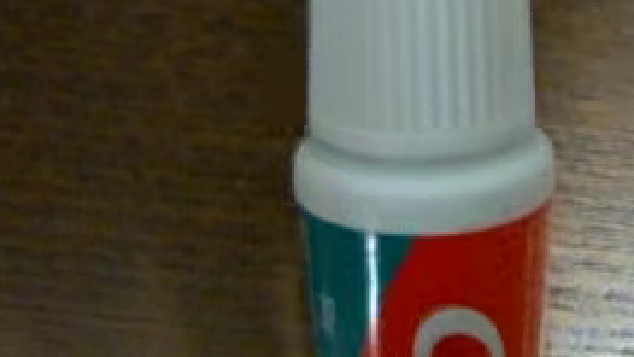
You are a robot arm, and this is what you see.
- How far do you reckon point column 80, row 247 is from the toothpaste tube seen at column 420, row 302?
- 4.2 cm
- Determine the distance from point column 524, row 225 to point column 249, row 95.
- 3.1 cm
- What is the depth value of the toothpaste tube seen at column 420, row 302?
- 6.2 cm
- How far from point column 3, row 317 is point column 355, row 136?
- 5.1 cm
